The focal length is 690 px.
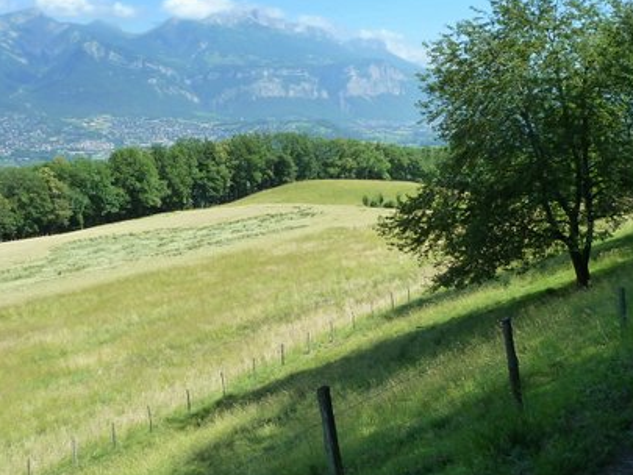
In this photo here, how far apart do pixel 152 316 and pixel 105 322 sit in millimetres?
3036

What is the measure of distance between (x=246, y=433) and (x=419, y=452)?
1013cm

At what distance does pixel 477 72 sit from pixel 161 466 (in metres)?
14.5

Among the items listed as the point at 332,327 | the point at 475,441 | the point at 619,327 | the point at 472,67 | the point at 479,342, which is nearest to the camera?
the point at 475,441

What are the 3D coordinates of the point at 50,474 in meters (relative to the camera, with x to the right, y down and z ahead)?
(-8.10, 7.21, 21.95)

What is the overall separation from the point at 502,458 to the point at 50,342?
3703cm

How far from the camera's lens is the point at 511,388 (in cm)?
992

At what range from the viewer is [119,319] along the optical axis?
43.9 metres

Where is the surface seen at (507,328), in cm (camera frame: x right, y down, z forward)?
(268, 127, 961)

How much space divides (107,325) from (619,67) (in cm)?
3289

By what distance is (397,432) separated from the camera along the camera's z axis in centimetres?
1132

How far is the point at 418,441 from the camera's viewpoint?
403 inches

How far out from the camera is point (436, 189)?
22491 millimetres

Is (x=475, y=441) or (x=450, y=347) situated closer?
(x=475, y=441)

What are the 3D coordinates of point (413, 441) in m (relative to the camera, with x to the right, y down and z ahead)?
(1.45, 3.02, 10.39)

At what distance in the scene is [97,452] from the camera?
23.0m

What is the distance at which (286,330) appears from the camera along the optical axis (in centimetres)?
3411

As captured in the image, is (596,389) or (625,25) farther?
(625,25)

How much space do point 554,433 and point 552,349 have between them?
4516 mm

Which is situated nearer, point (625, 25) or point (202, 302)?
point (625, 25)

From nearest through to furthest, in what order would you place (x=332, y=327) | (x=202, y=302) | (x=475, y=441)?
1. (x=475, y=441)
2. (x=332, y=327)
3. (x=202, y=302)

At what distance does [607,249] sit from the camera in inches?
1235

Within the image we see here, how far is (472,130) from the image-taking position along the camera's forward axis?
21.0 metres
